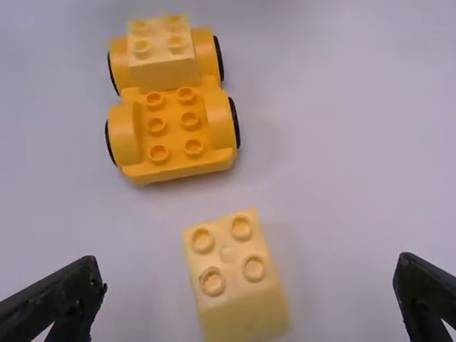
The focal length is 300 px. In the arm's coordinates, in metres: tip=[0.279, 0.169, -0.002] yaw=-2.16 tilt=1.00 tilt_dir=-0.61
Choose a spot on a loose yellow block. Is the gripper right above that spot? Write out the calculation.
Loose yellow block: pixel (240, 299)
Going straight down, the gripper lands at: (247, 282)
Gap right in the picture ≈ -0.002 m
Gap up in the picture ≈ -0.005 m
Picture right, in the arm's axes = (cos(yaw), sin(yaw)) = (cos(-2.16), sin(-2.16)) = (-0.556, -0.831)
Picture up, in the arm's axes = (-sin(yaw), cos(yaw)) = (0.831, -0.556)
Move = gap right * picture right + gap up * picture up = -0.002 * (-0.556, -0.831) + (-0.005) * (0.831, -0.556) = (-0.003, 0.004) m
Target = tip + move = (0.279, 0.169) + (-0.003, 0.004) = (0.276, 0.173) m
Length of the move = sqrt((-0.003)^2 + 0.004^2) = 0.005 m
Lined up (within 0.02 m)? 0.005 < 0.02, so yes
